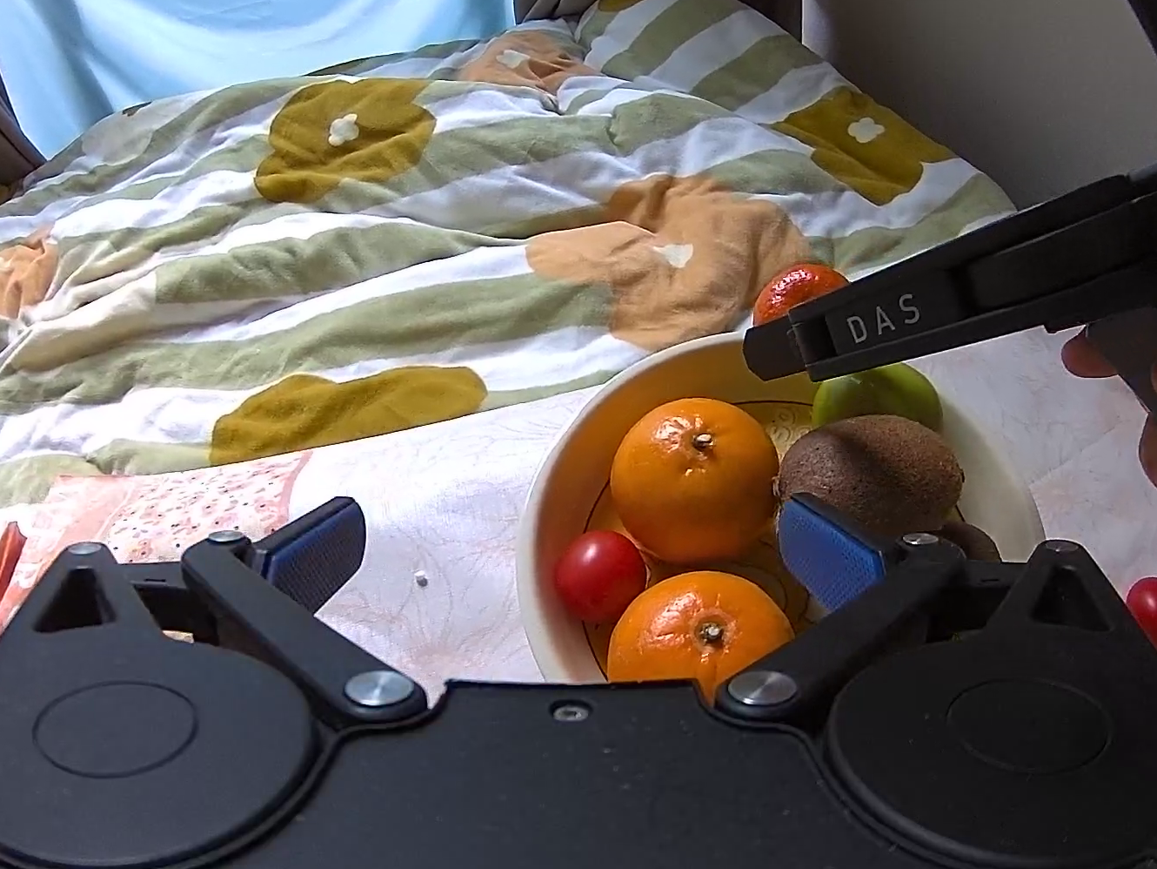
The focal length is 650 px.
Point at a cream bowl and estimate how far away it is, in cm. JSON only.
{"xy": [547, 517], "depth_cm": 22.6}
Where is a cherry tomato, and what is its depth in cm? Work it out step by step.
Position in the image: (599, 574)
Opposite edges: (567, 612), (631, 540)
Size in pixels = sqrt((631 - 567)^2 + (612 - 540)^2) = 96 px
Real size: about 3.3 cm
Distance from the camera = focal length * real size / size in pixels = 650 * 3.3 / 96 = 22.3 cm
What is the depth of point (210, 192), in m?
0.768
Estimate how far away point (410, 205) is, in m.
0.718
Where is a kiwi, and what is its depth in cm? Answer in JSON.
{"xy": [869, 469], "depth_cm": 18.3}
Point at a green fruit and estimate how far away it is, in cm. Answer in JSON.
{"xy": [878, 395], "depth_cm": 22.6}
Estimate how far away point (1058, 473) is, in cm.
25.2
